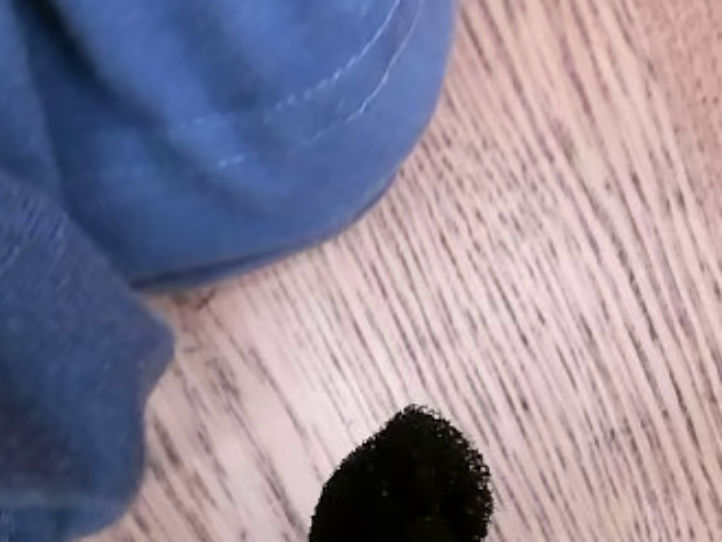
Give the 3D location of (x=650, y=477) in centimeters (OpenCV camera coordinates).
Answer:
(5.4, 3.8, 15.3)

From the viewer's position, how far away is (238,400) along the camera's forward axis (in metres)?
0.132

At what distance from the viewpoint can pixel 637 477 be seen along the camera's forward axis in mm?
152

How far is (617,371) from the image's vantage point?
151 mm

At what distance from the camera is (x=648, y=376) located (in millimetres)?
151

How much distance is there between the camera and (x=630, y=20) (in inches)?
5.03

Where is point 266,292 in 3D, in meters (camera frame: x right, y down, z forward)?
(-0.016, 0.004, 0.129)

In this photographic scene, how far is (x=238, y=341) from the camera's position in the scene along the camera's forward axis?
12.9 cm

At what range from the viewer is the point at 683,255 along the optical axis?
145 millimetres

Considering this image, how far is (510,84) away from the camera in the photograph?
0.125 meters

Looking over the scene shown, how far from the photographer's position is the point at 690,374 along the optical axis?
0.498 ft

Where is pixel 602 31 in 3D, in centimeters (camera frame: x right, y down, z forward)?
(4.0, -4.0, 12.7)
